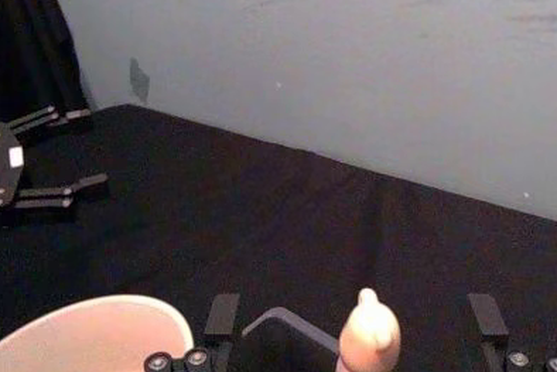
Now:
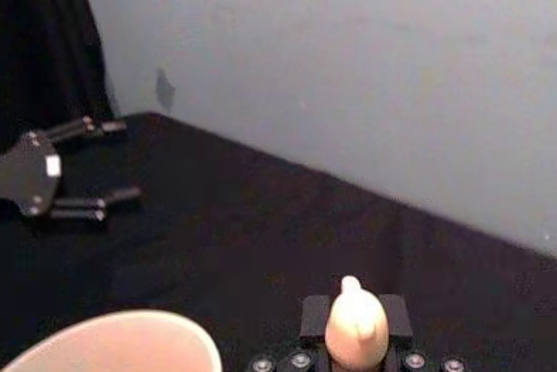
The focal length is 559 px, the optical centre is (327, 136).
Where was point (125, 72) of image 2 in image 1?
[97, 65]
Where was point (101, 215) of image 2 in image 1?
[67, 203]
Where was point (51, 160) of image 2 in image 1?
[14, 152]
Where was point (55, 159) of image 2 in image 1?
[18, 150]
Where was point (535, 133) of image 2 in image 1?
[507, 91]
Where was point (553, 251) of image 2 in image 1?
[533, 209]
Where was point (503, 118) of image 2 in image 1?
[475, 78]
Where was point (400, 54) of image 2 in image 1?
[368, 22]
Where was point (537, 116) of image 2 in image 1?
[508, 74]
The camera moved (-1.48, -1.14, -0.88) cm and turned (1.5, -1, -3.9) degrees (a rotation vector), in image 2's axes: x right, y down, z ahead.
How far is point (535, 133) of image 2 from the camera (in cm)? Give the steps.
In image 1: (507, 91)
Lens distortion: small
Without the rotation = (507, 91) rotated by (-1.5, 1, 3.9) degrees = (520, 118)
Disparity in x = 520 - 535 = -15 px
Pixels from centre = 520 - 327 = 193 px
Depth = (focal length × move right - pixels from centre × move ahead) / disparity = (559 × (-1.48) - 193 × (-0.88)) / (-15) = (-827.32 - (-169.84)) / (-15) = -657.48 / (-15) = 43.8 cm
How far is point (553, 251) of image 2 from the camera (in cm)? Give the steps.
In image 1: (533, 209)
Lens distortion: small
Without the rotation = (533, 209) rotated by (-1.5, 1, 3.9) degrees = (539, 239)
Disparity in x = 539 - 553 = -14 px
Pixels from centre = 539 - 327 = 212 px
Depth = (focal length × move right - pixels from centre × move ahead) / disparity = (559 × (-1.48) - 212 × (-0.88)) / (-14) = (-827.32 - (-186.56)) / (-14) = -640.76 / (-14) = 45.8 cm
